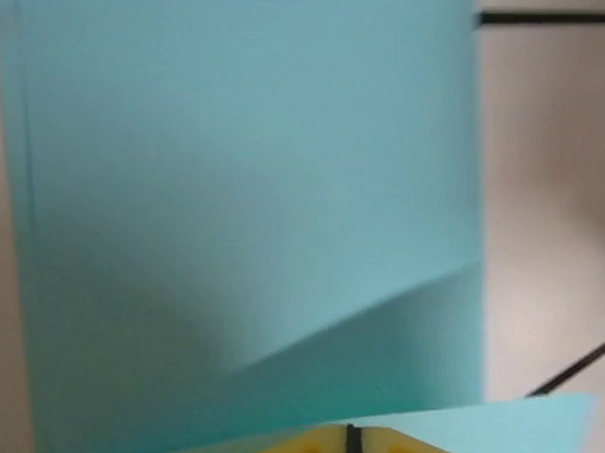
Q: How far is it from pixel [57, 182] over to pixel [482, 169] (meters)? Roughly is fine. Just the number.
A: 0.10
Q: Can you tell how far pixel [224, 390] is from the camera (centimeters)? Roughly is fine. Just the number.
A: 10
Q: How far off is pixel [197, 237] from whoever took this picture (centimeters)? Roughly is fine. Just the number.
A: 10
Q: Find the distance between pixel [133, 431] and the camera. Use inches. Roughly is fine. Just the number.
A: 4
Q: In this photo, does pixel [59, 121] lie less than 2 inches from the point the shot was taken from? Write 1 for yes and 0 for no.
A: 0
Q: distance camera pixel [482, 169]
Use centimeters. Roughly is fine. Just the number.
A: 14
